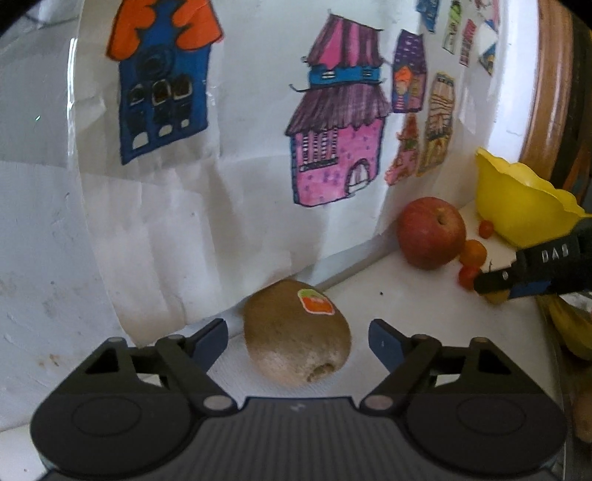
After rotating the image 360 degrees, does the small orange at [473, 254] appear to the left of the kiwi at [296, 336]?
no
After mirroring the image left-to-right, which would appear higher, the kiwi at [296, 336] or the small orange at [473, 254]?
the small orange
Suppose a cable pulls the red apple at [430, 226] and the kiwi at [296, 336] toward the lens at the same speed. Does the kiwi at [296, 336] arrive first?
yes
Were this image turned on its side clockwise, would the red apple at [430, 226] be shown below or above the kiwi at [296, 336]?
below
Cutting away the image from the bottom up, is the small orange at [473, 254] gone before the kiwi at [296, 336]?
no
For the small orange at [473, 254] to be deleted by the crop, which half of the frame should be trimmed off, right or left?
right
